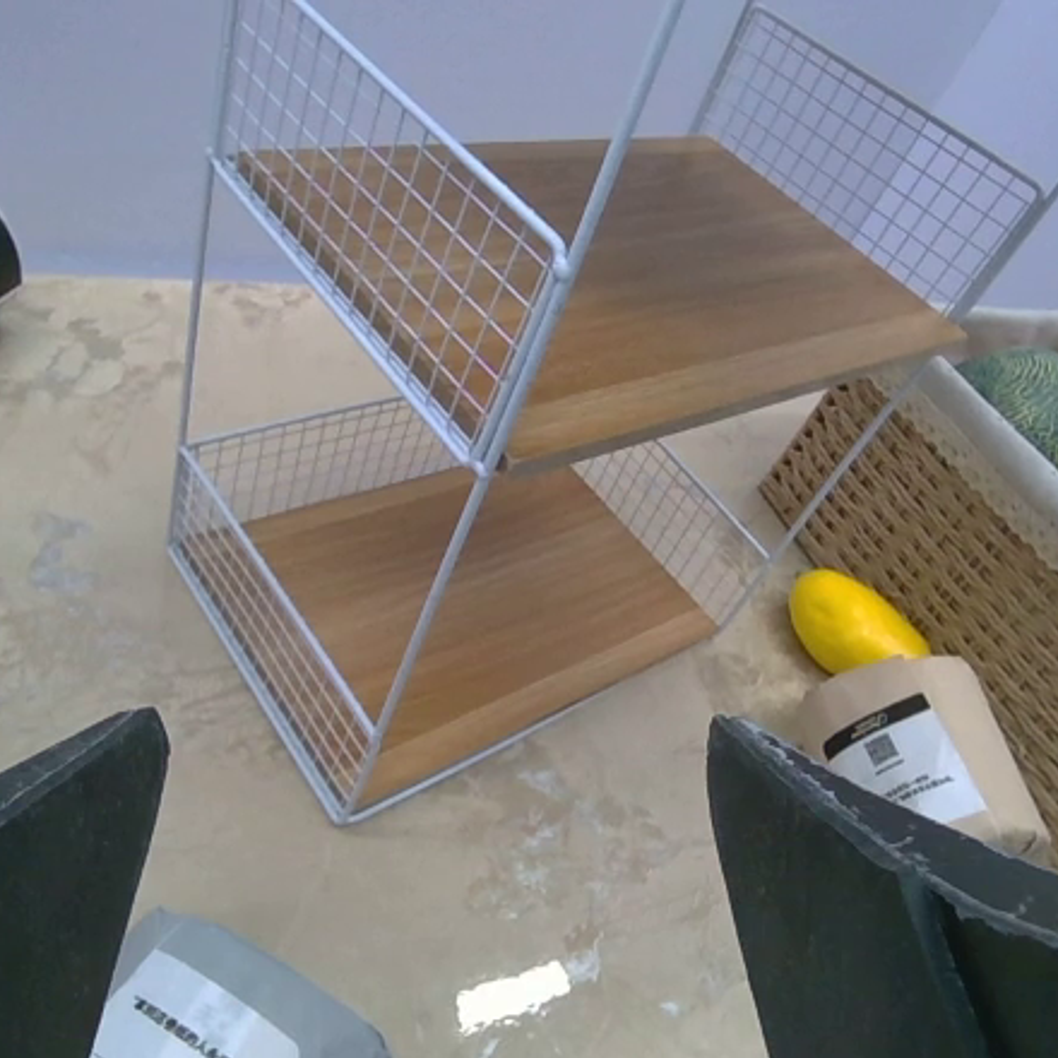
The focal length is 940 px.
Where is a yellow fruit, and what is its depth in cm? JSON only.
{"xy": [845, 623], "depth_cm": 61.3}
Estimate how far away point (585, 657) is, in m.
0.567
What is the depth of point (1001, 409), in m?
0.589
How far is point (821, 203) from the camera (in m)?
0.916
